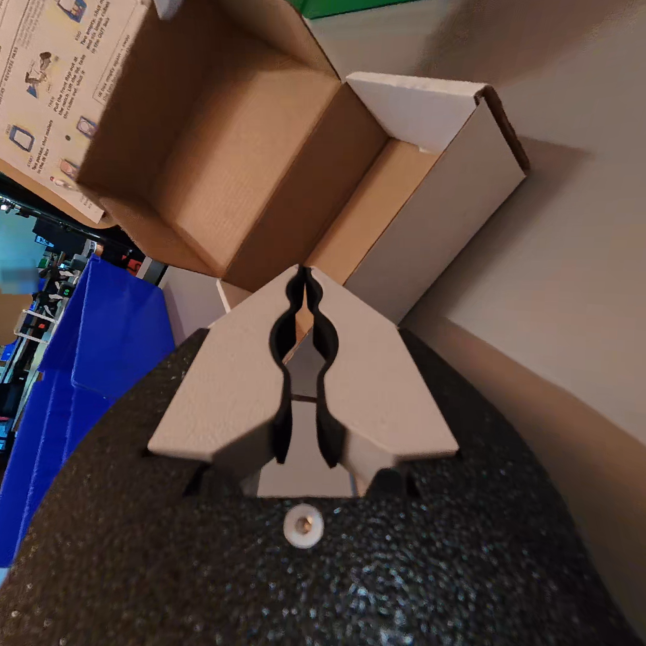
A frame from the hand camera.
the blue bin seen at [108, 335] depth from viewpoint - 312mm
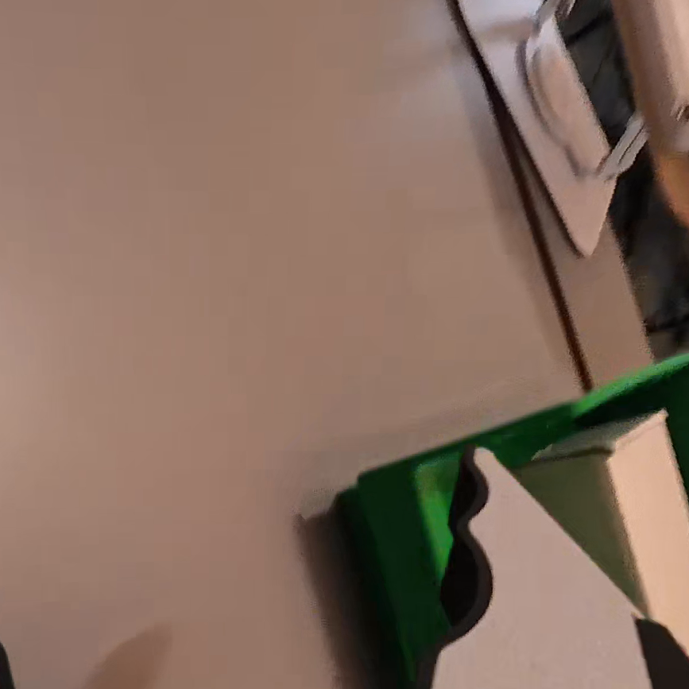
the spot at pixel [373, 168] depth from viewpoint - 374mm
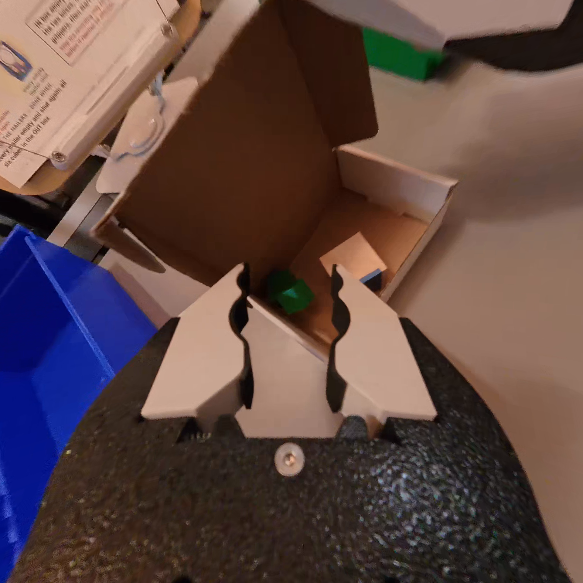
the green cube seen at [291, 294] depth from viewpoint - 214mm
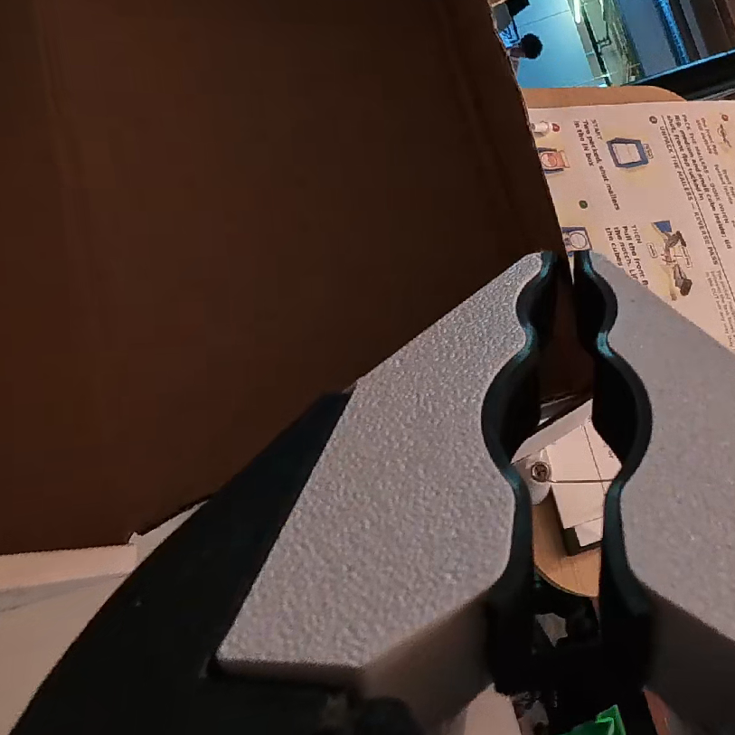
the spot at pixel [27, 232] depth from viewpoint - 189mm
